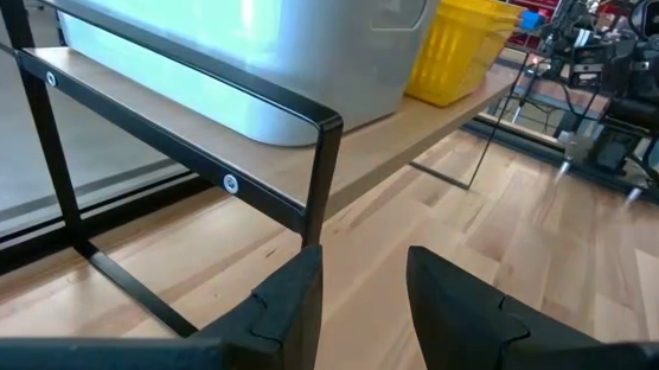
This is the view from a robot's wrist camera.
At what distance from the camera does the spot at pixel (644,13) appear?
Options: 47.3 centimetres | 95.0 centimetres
47.3 centimetres
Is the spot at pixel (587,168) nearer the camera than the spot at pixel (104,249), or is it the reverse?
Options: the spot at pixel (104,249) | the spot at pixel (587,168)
the spot at pixel (104,249)
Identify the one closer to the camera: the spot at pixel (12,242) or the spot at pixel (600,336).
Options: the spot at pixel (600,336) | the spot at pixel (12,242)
the spot at pixel (12,242)
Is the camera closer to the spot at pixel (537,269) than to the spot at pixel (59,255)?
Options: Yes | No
No
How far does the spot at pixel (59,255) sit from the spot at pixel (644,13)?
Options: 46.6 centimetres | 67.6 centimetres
67.6 centimetres
